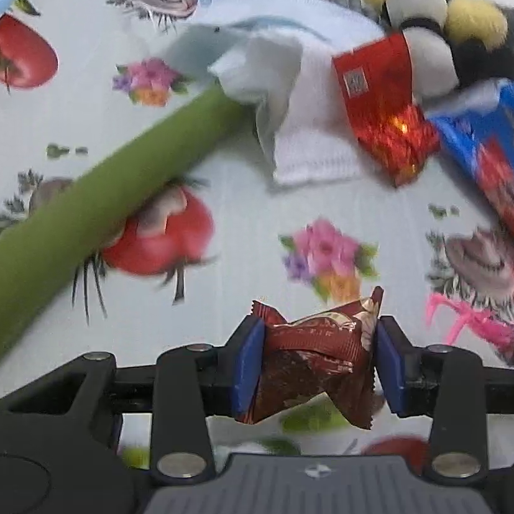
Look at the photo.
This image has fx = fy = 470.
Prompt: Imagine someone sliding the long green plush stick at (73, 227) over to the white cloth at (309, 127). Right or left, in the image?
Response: right

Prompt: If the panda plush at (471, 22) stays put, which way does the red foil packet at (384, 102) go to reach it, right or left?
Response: right

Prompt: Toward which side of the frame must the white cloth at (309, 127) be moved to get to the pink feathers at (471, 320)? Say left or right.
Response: right

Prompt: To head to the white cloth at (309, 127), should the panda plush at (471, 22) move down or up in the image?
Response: down

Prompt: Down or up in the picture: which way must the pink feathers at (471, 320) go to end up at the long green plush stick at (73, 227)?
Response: up

